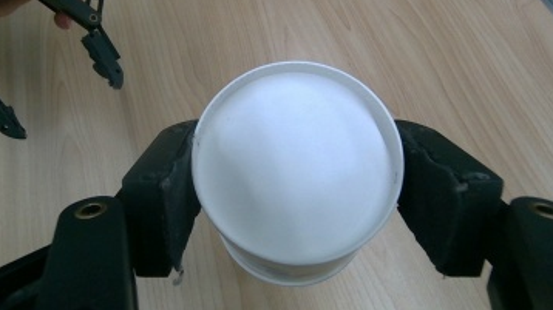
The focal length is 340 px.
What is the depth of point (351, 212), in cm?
7.8
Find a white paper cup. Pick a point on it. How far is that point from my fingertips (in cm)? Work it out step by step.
Where the fingertips would meet: pixel (294, 145), depth ~ 11.2 cm
White paper cup: pixel (297, 153), depth ~ 8.5 cm
Forward = object depth - fingertip depth = 8.5 - 11.2 = -2.7 cm
Right of the fingertips ~ -0.1 cm
Down from the fingertips ~ 0.0 cm
Straight-line distance = sqrt(forward**2 + right**2 + down**2) = sqrt((-2.7)**2 + (-0.1)**2 + 0.0**2) = 2.7 cm
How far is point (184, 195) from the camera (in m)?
0.080
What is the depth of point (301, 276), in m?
0.084
